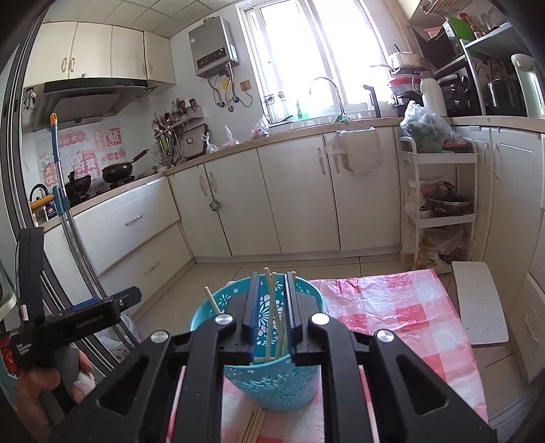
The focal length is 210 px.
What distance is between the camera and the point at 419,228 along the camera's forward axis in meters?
0.76

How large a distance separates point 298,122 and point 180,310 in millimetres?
1552

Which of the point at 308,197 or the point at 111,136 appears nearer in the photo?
the point at 308,197

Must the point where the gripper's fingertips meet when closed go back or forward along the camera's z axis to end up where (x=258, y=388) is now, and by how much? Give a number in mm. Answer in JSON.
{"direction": "forward", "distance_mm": 24}

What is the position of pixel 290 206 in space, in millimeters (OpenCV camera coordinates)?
(102, -123, 1174)

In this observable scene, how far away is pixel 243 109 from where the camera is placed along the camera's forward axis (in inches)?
59.39

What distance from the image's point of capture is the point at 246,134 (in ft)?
5.14

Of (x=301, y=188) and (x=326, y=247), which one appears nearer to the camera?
(x=301, y=188)

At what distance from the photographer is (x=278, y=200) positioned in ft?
3.87

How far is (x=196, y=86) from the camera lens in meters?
1.49

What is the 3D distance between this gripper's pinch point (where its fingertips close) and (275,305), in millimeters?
110

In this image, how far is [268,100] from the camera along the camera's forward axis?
1477mm

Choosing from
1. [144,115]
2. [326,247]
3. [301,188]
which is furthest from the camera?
[144,115]

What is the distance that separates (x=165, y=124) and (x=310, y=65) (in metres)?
1.38

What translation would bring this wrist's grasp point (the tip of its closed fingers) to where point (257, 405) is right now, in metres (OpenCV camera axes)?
(-0.023, 0.209, 0.083)

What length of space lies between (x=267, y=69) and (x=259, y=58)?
0.14 meters

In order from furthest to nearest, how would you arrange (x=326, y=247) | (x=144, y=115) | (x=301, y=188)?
(x=144, y=115) > (x=326, y=247) > (x=301, y=188)

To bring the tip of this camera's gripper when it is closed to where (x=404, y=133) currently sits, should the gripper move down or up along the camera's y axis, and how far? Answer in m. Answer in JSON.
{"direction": "up", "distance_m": 0.444}

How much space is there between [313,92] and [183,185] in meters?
1.21

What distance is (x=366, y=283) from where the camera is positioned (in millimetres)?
395

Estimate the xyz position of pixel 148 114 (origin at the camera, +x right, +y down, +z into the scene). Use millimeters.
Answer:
(-1229, -1129, 1587)

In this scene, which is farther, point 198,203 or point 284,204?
point 198,203

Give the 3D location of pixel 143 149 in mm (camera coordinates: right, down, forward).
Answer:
(-1278, -780, 1687)

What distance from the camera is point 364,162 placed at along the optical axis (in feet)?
2.77

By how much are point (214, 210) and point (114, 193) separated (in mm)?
650

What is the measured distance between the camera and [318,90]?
135.7 centimetres

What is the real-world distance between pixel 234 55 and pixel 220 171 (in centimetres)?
106.2
